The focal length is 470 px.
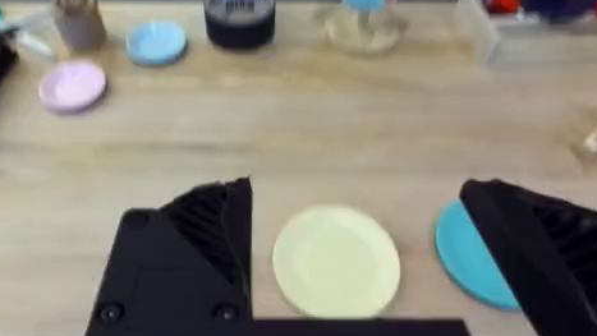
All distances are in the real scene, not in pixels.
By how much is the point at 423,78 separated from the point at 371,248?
0.253 metres

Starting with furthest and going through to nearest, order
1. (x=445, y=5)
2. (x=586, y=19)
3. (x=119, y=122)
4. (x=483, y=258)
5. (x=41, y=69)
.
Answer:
(x=445, y=5)
(x=586, y=19)
(x=41, y=69)
(x=119, y=122)
(x=483, y=258)

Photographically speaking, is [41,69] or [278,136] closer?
[278,136]

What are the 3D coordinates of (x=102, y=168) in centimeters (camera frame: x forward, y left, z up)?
(48.3, 21.1, 0.0)

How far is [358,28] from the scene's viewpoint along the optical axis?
0.632 m

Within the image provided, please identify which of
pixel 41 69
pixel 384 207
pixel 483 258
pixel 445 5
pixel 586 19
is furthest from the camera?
pixel 445 5

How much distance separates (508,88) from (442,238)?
9.53 inches

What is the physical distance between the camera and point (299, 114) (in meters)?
0.546

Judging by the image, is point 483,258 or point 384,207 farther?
point 384,207

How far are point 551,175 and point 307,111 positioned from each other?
265mm

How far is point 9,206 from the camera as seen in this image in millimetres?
448

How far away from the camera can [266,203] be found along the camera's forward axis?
0.472 m

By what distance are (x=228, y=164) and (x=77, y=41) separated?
0.906 feet

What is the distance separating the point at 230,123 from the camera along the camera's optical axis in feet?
1.743

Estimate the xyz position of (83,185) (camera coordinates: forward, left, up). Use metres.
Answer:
(0.469, 0.225, -0.019)

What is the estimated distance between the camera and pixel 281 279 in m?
0.424

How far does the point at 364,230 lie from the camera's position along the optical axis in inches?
17.97

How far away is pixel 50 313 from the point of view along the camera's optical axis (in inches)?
15.42

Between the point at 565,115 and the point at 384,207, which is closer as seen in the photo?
the point at 384,207

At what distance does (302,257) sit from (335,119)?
0.180 meters

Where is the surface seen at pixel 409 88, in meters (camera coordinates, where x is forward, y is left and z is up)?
(0.581, -0.134, 0.097)

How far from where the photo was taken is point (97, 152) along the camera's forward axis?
0.494 meters

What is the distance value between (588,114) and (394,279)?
328 millimetres
